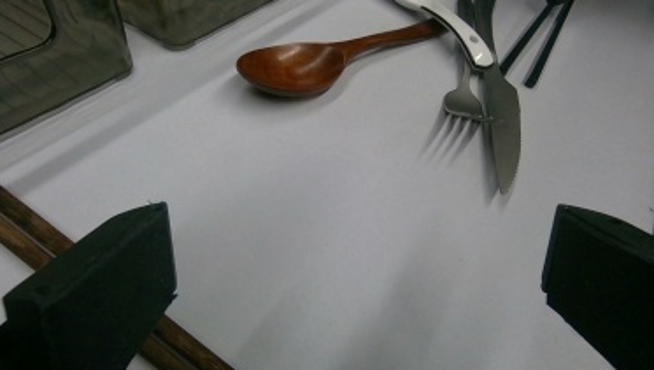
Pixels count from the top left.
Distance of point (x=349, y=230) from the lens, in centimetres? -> 16.1
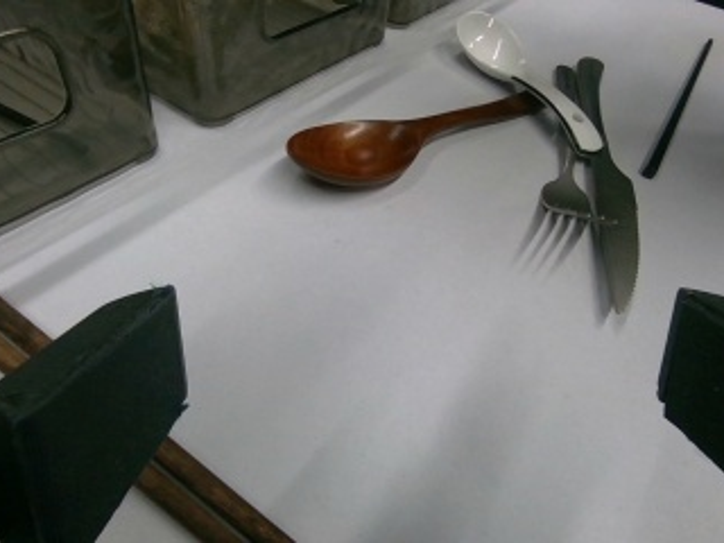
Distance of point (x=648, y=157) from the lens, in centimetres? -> 26.4
